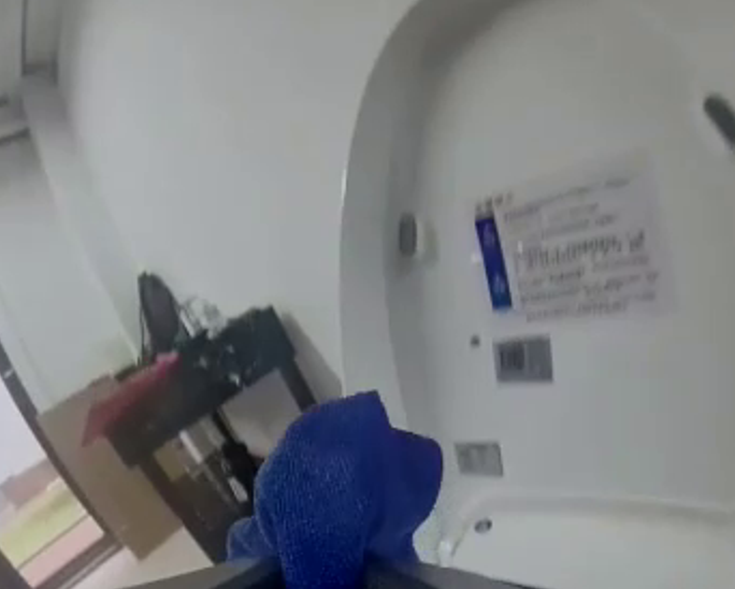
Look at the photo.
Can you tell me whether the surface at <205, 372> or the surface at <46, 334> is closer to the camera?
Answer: The surface at <205, 372>
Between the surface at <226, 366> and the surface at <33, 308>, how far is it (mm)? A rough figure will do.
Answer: About 1227 mm
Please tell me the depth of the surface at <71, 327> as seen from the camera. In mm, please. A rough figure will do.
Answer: About 1144 mm
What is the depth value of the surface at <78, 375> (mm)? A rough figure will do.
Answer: About 1113 mm
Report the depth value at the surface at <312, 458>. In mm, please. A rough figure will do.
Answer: About 89 mm
